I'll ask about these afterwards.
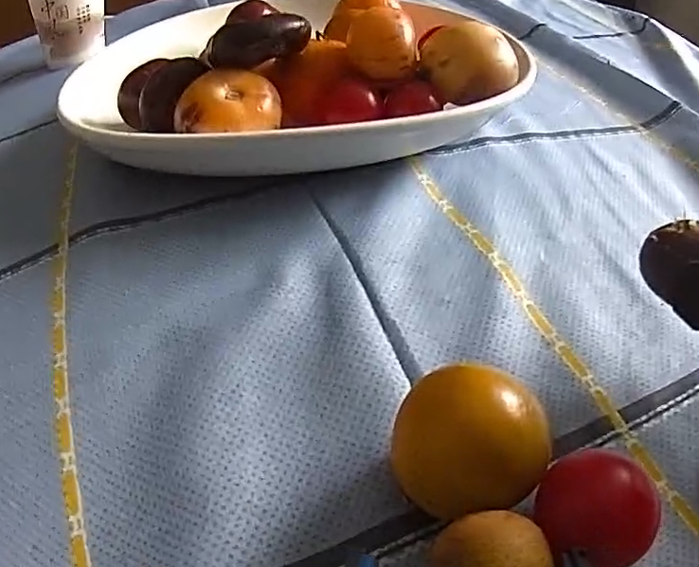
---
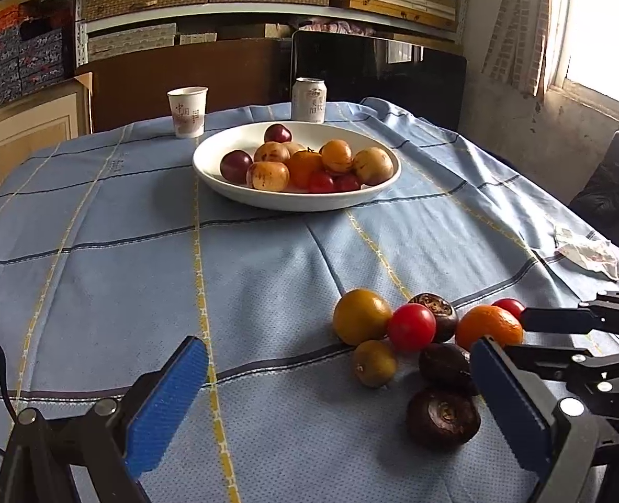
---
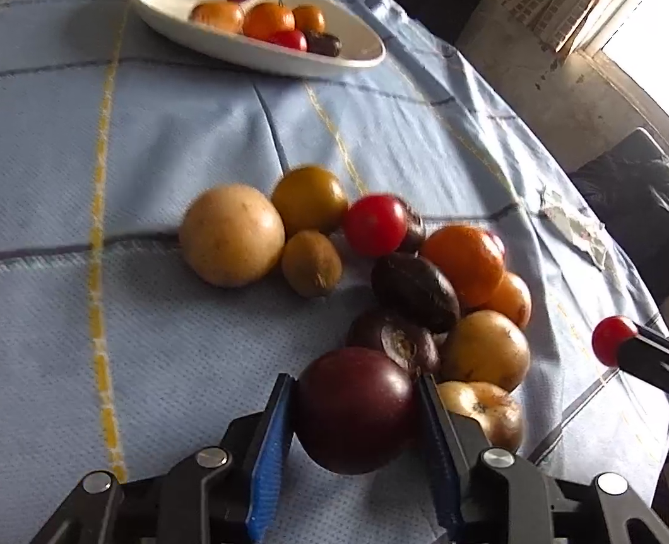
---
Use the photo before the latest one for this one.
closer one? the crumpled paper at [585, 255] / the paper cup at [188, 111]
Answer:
Going with the crumpled paper.
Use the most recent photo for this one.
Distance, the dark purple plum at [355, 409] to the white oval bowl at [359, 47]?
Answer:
Approximately 14.8 inches.
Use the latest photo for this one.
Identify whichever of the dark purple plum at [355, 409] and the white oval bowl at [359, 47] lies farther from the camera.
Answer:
The white oval bowl sits farther back.
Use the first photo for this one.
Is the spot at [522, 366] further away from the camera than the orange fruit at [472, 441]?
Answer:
Yes
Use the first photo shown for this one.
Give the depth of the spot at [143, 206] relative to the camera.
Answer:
It's about 9.6 inches away.
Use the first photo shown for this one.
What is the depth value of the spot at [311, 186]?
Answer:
Looks like 9.7 inches.
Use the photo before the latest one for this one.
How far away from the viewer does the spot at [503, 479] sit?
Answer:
Roughly 4.7 inches.
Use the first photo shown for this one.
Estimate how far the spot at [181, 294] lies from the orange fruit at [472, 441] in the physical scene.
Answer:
Approximately 4.8 inches.
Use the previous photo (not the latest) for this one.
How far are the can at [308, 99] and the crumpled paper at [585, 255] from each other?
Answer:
Looks like 20.6 inches.
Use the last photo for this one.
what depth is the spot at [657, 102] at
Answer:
39.9 inches.
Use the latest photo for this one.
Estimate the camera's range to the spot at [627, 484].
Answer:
The spot at [627, 484] sits about 2.2 inches away.
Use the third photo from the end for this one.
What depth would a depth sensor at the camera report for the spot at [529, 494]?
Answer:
I'd say 4.8 inches.
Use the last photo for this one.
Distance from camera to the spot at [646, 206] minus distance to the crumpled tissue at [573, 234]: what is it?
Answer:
By about 23.3 inches.
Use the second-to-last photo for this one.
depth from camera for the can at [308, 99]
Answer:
It's 21.7 inches away.
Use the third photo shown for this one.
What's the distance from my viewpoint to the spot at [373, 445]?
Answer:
I'd estimate 4.1 inches.
